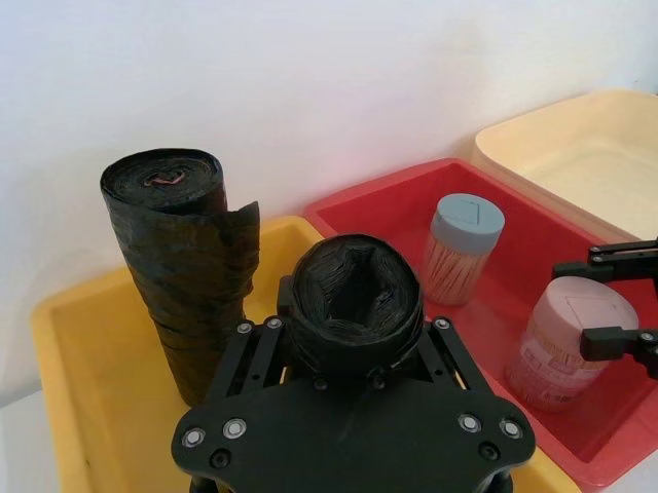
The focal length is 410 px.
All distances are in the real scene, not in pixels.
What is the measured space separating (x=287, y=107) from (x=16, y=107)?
0.145m

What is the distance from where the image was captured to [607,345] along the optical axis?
19.4cm

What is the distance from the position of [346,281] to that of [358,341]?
0.028m

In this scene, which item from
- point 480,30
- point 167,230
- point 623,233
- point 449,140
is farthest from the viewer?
point 449,140

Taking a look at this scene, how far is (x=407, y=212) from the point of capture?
0.396m

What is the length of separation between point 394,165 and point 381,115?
0.194ft

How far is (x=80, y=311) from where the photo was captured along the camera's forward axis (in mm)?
236

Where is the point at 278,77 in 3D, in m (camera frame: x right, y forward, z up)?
(-0.031, 0.250, 0.106)

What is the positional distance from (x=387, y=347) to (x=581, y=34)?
1.728 ft

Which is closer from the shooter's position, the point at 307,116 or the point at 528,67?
the point at 307,116

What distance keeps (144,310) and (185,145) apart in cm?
11.0

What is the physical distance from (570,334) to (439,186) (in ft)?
0.691

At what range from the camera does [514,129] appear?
1.527 feet

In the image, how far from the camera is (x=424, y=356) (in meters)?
0.137

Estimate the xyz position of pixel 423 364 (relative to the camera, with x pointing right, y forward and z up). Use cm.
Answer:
(3.2, 13.5, -3.9)

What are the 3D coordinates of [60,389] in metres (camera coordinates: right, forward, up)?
(-0.127, 0.189, -0.067)

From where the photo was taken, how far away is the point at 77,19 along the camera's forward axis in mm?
178

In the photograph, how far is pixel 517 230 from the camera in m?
0.361

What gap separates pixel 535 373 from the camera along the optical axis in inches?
10.19

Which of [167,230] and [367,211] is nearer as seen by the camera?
[167,230]

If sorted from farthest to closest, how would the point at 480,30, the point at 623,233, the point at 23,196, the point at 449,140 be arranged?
the point at 449,140 → the point at 480,30 → the point at 623,233 → the point at 23,196

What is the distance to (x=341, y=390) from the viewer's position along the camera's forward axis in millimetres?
113

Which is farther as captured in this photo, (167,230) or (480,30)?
(480,30)
